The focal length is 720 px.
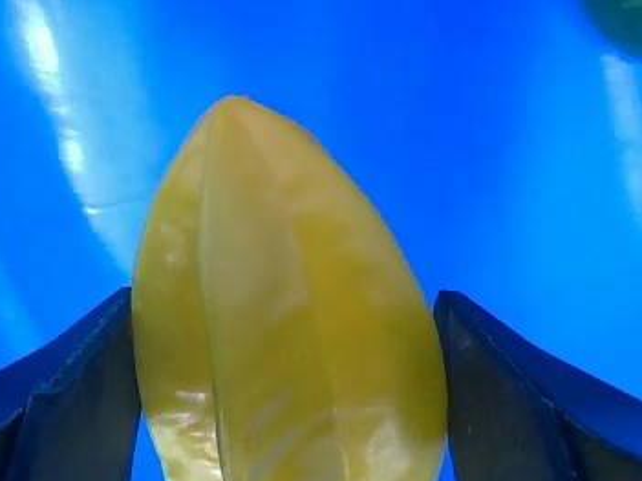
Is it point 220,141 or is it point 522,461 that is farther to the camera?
point 220,141

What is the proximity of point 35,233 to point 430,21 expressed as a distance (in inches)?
5.93

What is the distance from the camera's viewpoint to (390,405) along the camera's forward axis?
0.124 meters

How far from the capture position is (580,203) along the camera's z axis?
0.237 metres

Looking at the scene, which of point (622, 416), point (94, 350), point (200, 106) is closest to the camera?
point (622, 416)

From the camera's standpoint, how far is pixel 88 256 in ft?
0.820

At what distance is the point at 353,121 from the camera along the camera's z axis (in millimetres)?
228

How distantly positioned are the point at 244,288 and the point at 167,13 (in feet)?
0.424

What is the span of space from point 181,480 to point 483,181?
0.474 ft

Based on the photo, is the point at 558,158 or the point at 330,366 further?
the point at 558,158

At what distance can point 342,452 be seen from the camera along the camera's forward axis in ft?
0.407

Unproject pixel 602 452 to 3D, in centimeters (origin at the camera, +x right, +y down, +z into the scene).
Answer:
(2.6, 2.0, 6.8)

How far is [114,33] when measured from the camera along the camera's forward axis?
21.8 centimetres

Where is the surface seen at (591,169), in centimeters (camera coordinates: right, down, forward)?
(8.7, -2.3, 23.2)

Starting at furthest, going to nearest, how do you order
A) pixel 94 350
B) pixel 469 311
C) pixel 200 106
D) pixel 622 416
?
pixel 200 106
pixel 469 311
pixel 94 350
pixel 622 416

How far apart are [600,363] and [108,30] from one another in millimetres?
204

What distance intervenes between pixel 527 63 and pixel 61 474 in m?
0.183

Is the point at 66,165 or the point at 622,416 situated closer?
the point at 622,416

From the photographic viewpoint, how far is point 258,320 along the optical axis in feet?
0.384

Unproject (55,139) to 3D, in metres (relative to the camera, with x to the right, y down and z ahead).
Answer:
(-0.088, -0.033, 0.232)

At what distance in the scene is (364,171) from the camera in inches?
9.24

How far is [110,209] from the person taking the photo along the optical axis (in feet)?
0.795

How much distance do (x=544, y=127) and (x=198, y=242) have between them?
0.475 feet
